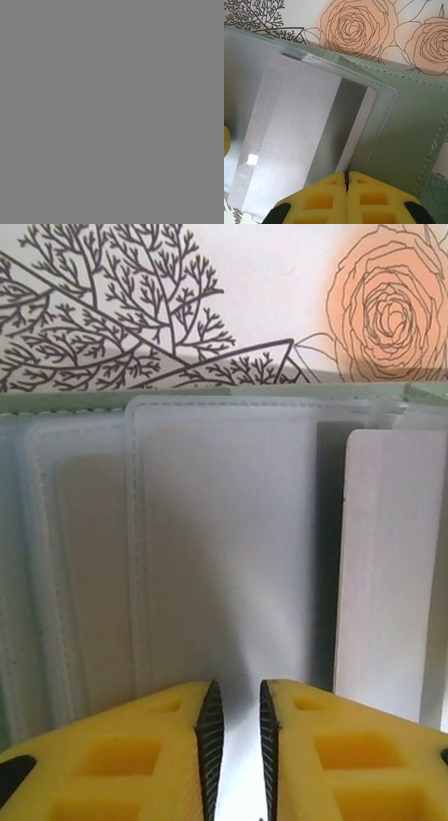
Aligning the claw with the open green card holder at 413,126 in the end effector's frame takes 3.0 centimeters right and 3.1 centimeters up.
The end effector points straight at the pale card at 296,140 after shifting 2.5 centimeters left and 2.0 centimeters up.
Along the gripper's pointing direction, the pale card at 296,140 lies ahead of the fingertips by 0.8 centimeters.
